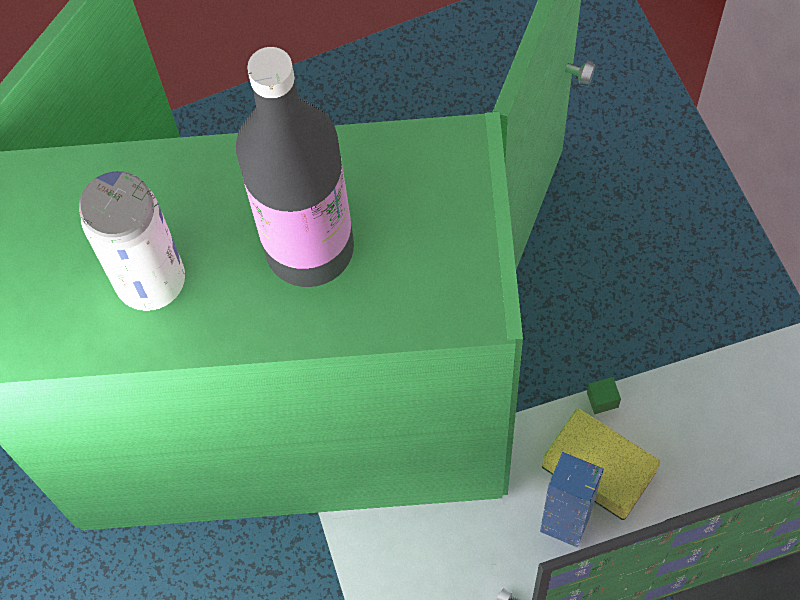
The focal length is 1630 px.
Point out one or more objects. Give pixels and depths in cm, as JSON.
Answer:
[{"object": "jar", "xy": [132, 240], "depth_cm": 123.8}, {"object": "bottle", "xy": [294, 177], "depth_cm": 118.4}]

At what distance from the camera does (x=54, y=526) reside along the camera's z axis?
180.7 cm

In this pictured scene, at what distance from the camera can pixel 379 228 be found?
1.383 metres

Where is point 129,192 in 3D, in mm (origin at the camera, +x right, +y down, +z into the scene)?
(-204, -81, 1235)

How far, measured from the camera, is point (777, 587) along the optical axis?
174.2cm

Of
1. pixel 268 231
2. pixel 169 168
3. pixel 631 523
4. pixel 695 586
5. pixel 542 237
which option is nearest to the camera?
pixel 268 231

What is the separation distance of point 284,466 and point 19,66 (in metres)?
0.468

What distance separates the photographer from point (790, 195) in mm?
2408

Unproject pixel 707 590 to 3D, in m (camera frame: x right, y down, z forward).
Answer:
(0.328, 0.310, 1.744)

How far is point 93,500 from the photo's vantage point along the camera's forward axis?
169.3cm

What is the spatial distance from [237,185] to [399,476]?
424mm

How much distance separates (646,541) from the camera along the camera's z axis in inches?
53.84

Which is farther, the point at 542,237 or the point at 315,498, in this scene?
the point at 542,237

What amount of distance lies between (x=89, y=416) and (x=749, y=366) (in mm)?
783

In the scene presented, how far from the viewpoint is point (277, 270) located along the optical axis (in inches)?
53.33

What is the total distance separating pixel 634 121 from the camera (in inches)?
77.41

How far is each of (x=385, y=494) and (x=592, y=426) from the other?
239 mm

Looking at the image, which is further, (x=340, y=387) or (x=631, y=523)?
(x=631, y=523)
